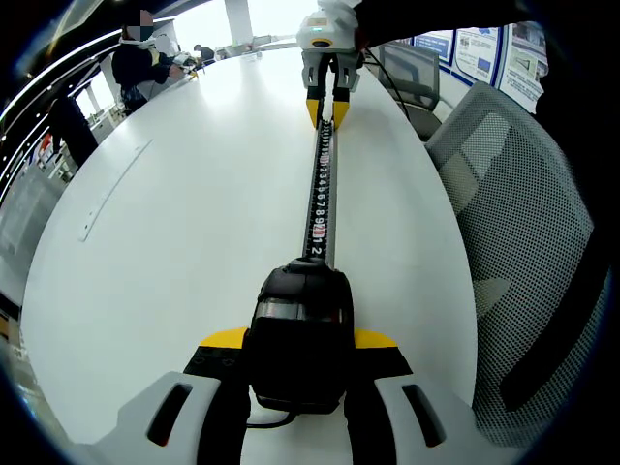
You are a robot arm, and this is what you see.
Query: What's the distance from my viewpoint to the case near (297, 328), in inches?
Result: 3.0
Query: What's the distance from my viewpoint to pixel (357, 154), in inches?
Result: 10.5
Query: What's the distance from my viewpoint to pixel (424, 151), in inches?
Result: 10.8
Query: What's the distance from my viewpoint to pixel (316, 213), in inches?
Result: 7.8
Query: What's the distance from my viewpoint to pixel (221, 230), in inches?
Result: 7.9
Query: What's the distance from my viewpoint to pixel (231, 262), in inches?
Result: 7.2
